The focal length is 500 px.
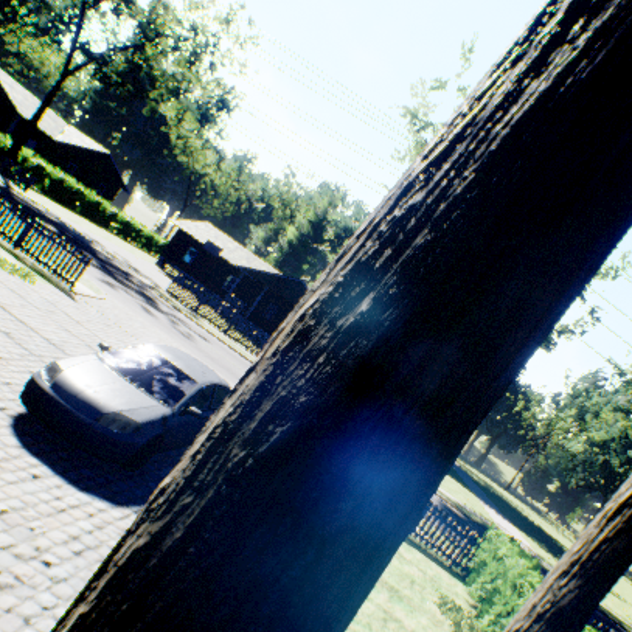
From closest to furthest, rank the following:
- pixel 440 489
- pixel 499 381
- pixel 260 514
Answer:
pixel 260 514 → pixel 499 381 → pixel 440 489

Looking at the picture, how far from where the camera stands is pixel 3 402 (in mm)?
7783

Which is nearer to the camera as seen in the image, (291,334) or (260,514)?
(260,514)

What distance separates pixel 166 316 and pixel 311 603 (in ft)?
83.1

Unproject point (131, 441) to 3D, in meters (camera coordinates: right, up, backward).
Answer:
(-2.69, -1.90, -7.49)

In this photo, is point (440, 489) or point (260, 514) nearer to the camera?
point (260, 514)

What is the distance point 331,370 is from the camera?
1.38m

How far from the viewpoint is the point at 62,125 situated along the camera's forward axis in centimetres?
5639

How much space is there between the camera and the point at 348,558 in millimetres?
1346

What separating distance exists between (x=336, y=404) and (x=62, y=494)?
20.7ft

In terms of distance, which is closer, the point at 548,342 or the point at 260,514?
the point at 260,514

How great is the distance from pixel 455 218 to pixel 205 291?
169ft

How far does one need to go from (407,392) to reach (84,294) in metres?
18.6

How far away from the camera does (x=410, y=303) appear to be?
139 cm

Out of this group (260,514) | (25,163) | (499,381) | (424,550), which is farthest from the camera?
(25,163)

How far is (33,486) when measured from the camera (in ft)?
20.4

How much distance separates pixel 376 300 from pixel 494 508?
4424 cm

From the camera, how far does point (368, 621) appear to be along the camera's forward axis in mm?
7770

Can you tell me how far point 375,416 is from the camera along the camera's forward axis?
1.34 metres

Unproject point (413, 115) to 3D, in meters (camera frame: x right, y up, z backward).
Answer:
(6.15, 11.94, -31.52)

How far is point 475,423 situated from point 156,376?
8.10m

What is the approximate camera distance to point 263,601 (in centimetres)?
129

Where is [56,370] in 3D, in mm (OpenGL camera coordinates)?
(-3809, -869, -7800)
